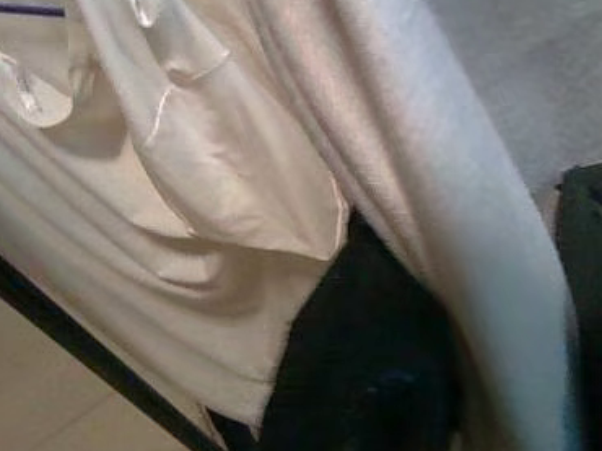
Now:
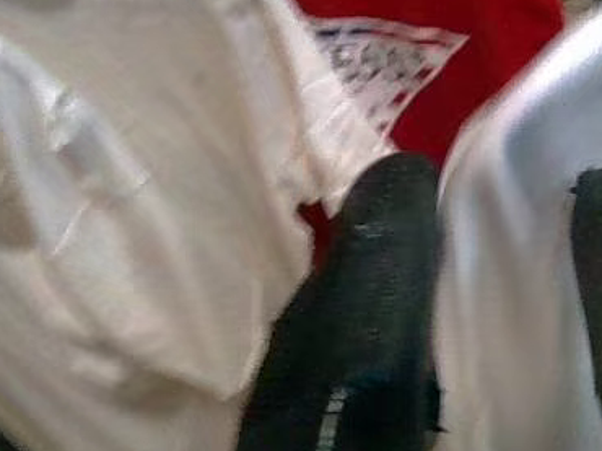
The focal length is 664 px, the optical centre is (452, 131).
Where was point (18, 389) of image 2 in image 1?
[116, 293]
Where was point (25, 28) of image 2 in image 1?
out of view
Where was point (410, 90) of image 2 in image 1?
out of view
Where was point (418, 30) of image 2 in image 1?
out of view
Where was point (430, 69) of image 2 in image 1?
out of view
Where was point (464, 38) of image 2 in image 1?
out of view
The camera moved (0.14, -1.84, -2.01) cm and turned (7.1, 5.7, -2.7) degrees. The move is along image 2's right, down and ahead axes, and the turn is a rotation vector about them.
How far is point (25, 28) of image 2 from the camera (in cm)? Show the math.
In image 1: out of view, so can't triangulate
Depth by eye ≈ 44.9 cm
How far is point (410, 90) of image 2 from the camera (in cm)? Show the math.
In image 1: out of view, so can't triangulate
Depth by eye ≈ 65.8 cm
